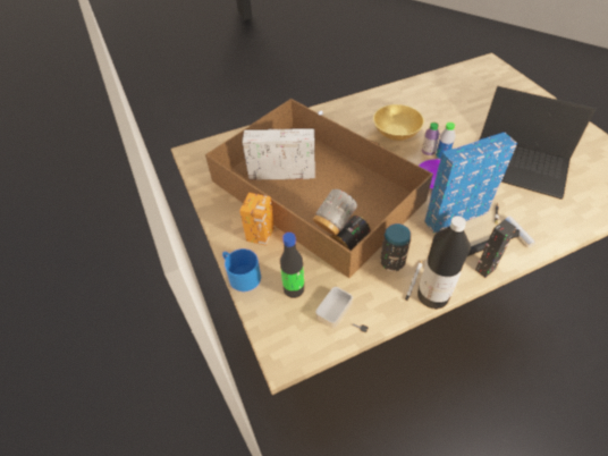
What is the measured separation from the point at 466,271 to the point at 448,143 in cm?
46.6

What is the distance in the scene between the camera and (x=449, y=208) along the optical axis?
130.2cm

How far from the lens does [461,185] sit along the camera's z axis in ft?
4.07

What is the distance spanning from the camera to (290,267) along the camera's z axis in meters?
1.14

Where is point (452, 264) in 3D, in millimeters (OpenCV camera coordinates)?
(346, 86, 1047)

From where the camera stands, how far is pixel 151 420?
1.71 meters

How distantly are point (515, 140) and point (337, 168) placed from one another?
648mm

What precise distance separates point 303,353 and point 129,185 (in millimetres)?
1756

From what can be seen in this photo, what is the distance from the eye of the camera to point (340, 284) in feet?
4.16

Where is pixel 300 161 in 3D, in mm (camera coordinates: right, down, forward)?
(-12, -217, 1480)

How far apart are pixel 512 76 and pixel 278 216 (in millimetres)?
1263

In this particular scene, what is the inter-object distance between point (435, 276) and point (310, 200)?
1.713 ft

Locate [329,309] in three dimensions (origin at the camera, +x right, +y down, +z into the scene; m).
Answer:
(0.070, 0.217, 1.216)

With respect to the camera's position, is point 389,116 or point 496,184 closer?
point 496,184

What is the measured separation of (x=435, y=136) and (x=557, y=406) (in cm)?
110.9

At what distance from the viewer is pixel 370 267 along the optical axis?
1.30 m

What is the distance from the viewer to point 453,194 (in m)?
1.26

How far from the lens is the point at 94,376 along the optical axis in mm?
1826

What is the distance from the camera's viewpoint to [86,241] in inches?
89.42
